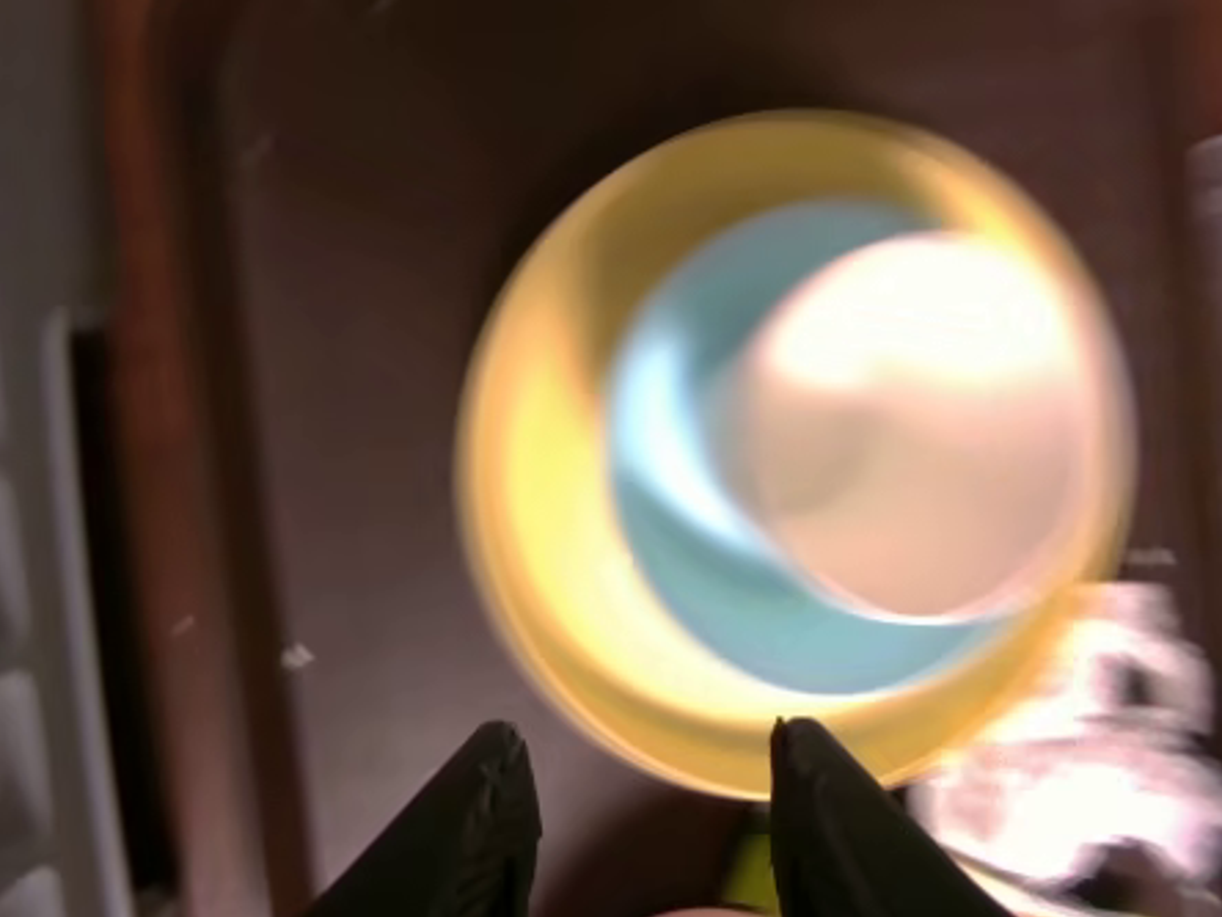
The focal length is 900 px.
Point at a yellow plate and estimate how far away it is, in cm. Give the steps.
Position in the image: (642, 687)
Edges: (551, 696), (1037, 209)
Span in pixels = √((1037 − 551)² + (696 − 209)²) = 688 px
True span ≈ 20.1 cm
Depth = focal length × true span ÷ span in pixels = 900 × 20.1 ÷ 688 = 26.3 cm
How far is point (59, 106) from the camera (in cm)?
20.7
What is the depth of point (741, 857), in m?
0.26
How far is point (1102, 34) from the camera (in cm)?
27.2
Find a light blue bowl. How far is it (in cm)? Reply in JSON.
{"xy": [783, 246], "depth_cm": 23.2}
